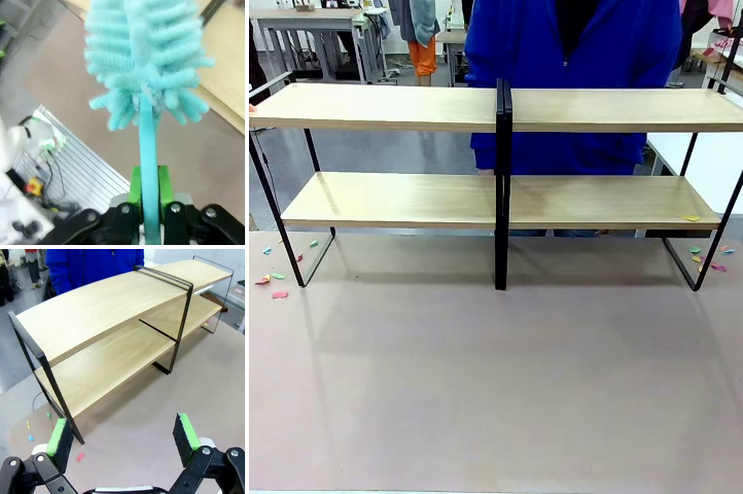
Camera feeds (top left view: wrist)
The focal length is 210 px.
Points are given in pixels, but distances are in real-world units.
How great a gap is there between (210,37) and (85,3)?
309 mm

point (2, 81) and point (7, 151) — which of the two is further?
point (2, 81)

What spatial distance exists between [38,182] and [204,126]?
2.897ft

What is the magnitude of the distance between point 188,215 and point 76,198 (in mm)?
1023

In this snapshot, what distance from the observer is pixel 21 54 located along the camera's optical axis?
6.558 feet

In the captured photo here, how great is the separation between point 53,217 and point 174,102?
1.140 metres

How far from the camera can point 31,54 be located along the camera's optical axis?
1.951 m

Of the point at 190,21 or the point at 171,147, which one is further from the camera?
the point at 171,147

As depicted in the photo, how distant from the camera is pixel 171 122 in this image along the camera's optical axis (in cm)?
73.6

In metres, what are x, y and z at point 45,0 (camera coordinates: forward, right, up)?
(1.916, -0.877, 1.340)

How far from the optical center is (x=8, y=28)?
6.201 feet

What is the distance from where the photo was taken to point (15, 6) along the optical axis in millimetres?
2037

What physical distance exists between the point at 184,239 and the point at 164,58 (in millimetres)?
94

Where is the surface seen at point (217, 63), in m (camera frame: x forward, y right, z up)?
(0.374, 0.188, 0.120)

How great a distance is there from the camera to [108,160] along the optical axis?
811mm

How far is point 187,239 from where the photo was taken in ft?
0.254

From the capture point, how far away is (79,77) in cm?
83.8

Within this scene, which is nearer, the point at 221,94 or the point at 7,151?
the point at 221,94

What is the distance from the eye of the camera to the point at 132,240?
82 mm

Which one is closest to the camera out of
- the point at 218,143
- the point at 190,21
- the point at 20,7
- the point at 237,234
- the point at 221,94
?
the point at 237,234

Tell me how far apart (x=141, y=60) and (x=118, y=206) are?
0.267 ft

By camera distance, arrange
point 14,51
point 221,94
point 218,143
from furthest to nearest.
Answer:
point 14,51
point 218,143
point 221,94

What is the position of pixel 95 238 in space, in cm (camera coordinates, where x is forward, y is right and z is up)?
(9.3, -1.5, -5.8)
